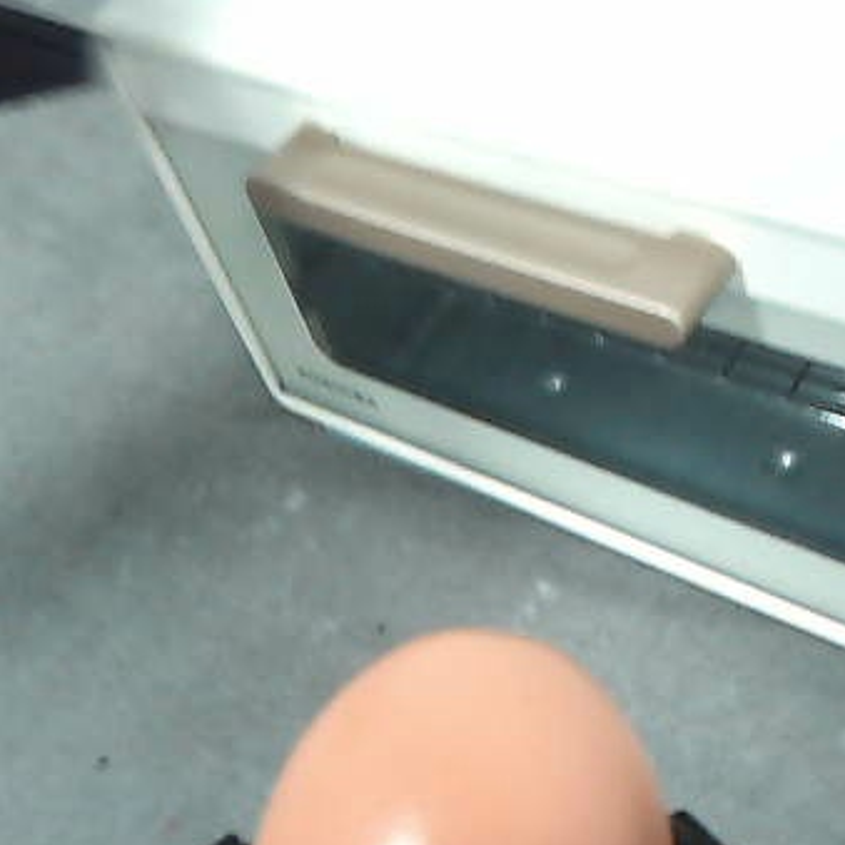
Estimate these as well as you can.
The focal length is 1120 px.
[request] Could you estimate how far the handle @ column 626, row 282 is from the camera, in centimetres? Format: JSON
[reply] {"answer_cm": 26.7}
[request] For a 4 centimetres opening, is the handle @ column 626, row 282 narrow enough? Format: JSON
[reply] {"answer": true}
